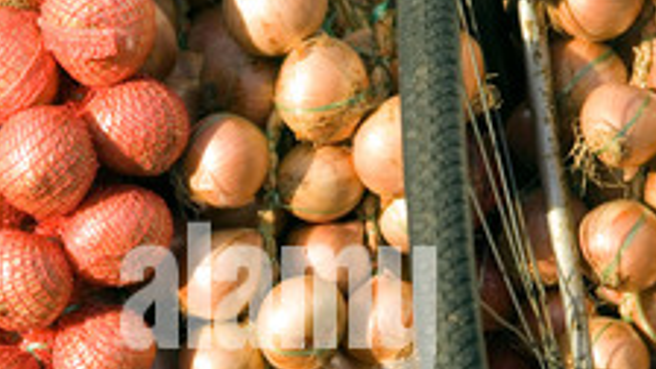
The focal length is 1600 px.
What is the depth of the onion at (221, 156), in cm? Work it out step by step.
Edge pixels: (225, 113), (225, 210)
Physical size ≈ 17.4 cm
Apparent size = 210 - 113 = 97 px
Depth = focal length * physical size / apparent size = 1600 * 17.4 / 97 = 287.0 cm
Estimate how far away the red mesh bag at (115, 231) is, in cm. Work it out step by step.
Edge pixels: (57, 231), (174, 231)
Physical size ≈ 20.0 cm
Apparent size = 174 - 57 = 117 px
Depth = focal length * physical size / apparent size = 1600 * 20.0 / 117 = 273.5 cm
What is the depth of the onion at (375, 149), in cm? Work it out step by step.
Edge pixels: (383, 101), (388, 202)
Physical size ≈ 18.1 cm
Apparent size = sqrt((388 - 383)^2 + (202 - 101)^2) = 101 px
Depth = focal length * physical size / apparent size = 1600 * 18.1 / 101 = 286.7 cm
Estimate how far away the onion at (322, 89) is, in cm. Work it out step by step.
Edge pixels: (323, 34), (323, 145)
Physical size ≈ 20.0 cm
Apparent size = 145 - 34 = 111 px
Depth = focal length * physical size / apparent size = 1600 * 20.0 / 111 = 288.3 cm
